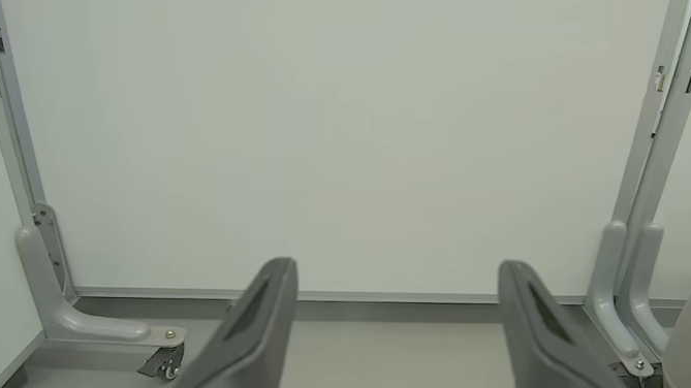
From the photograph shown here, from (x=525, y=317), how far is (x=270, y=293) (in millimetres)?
47

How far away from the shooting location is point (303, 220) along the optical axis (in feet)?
2.812

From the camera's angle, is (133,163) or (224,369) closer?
(224,369)

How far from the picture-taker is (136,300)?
0.949 meters

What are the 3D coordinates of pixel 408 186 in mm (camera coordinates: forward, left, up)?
(835, -106, 12)

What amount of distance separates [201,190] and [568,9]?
2.042 ft

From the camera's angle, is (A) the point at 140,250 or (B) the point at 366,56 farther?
(A) the point at 140,250

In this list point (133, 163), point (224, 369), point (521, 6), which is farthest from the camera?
point (133, 163)

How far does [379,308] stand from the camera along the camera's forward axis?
996mm

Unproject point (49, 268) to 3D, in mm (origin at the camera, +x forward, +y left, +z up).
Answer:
(764, 438, -112)

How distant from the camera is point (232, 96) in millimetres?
785

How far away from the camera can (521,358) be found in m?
0.088

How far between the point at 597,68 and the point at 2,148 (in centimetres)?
85.2

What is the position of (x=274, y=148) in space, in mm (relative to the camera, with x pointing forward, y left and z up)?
(814, 110, 71)

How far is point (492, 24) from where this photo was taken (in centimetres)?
74.4

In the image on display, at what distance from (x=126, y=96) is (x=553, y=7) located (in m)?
0.638

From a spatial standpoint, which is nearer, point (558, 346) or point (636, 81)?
point (558, 346)

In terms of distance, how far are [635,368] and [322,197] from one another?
57.5 cm

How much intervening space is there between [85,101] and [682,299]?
109.5 centimetres

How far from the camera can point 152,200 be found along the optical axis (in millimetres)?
847

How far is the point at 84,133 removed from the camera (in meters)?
0.807

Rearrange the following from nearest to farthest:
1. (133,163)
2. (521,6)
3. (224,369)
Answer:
(224,369) < (521,6) < (133,163)

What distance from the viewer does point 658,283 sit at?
893 mm
